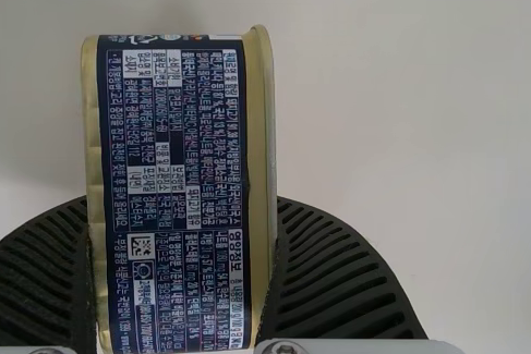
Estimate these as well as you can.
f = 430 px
1. Please tell me how long the can @ (179, 107) is.
7.8cm
2. Set the gripper width for the can @ (179, 107): how wide is it?
4.5cm
3. If I'm looking through this camera, how far away is the can @ (179, 107)?
10.1cm
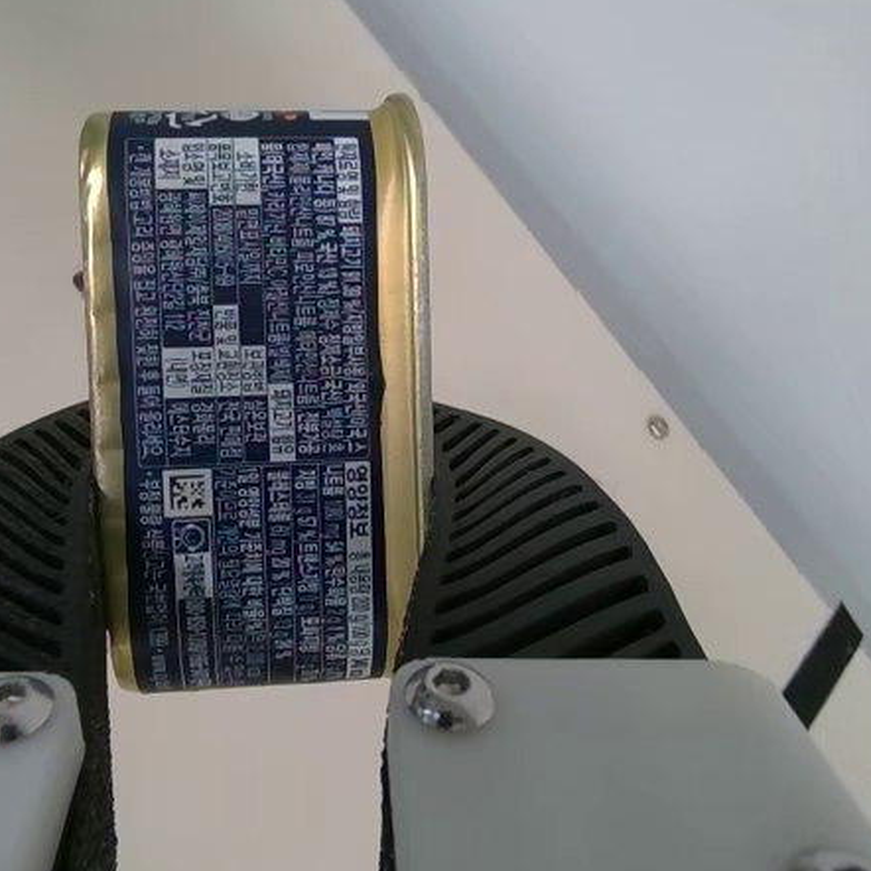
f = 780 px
4. If I'm looking through this camera, how far away is the can @ (257, 288)?
10.1cm
